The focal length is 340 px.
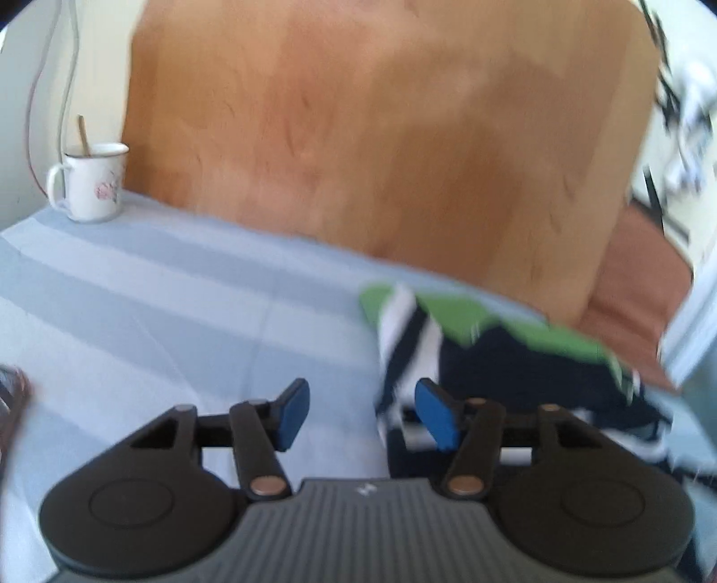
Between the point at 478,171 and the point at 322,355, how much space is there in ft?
1.026

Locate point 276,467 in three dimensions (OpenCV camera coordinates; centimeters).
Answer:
(-2.0, 3.5, 6.6)

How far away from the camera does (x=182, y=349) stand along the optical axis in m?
0.203

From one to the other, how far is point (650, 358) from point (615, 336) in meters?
0.126

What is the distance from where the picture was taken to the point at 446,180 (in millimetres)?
400

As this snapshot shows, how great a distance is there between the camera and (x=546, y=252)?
0.445 m

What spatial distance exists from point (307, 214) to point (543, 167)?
32.9cm

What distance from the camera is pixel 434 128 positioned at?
14.27 inches

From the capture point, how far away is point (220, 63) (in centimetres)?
30.0

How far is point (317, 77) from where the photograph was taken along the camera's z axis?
32.4cm

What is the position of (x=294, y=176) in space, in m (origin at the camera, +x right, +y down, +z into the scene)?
(-0.092, -0.168, 0.395)

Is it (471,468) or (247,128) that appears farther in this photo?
(247,128)

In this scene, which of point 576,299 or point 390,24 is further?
point 576,299

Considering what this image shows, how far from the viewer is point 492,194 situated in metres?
0.407

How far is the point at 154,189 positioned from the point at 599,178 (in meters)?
0.646

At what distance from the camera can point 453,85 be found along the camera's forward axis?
32.9cm
